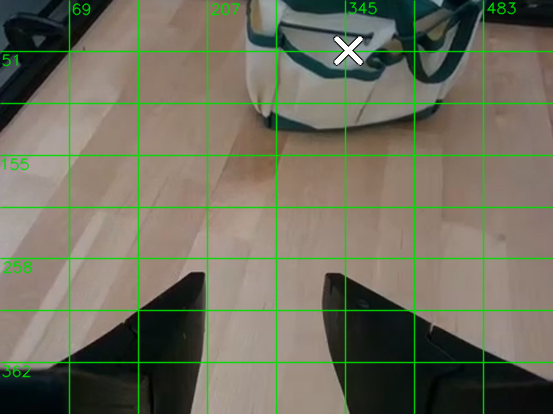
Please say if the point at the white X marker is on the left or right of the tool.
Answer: right
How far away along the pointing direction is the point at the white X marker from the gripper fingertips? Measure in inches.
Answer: 9.5
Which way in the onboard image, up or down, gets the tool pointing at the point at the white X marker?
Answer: up
